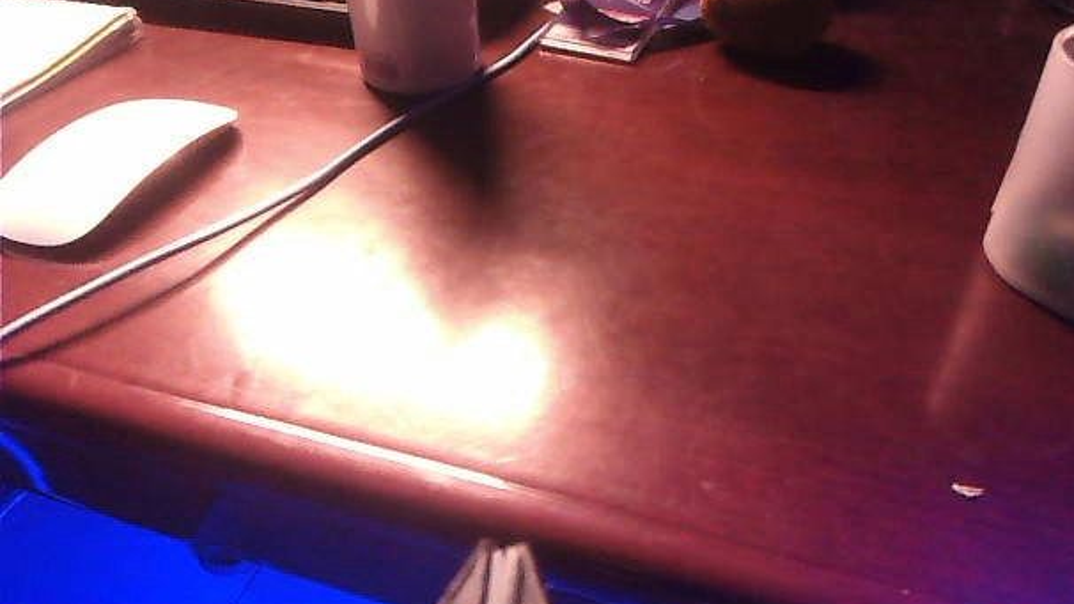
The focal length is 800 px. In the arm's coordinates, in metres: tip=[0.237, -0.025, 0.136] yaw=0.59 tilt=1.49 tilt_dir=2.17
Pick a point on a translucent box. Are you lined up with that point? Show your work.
Translucent box: at (1069, 208)
Going straight down, the gripper lands: below the picture
Gap right in the picture ≈ 0.161 m
Gap up in the picture ≈ 0.165 m
Picture right, in the arm's axes = (cos(yaw), sin(yaw)) = (cos(0.59), sin(0.59)) = (0.831, 0.556)
Picture up, in the arm's axes = (-sin(yaw), cos(yaw)) = (-0.556, 0.831)
Move = gap right × picture right + gap up × picture up = 0.161 × (0.831, 0.556) + 0.165 × (-0.556, 0.831) = (0.042, 0.227) m
Target = tip + move = (0.237, -0.025) + (0.042, 0.227) = (0.279, 0.202) m
Length of the move = √(0.042² + 0.227²) = 0.231 m
Lined up (within 0.02 m)? 0.231 ≥ 0.02, so no
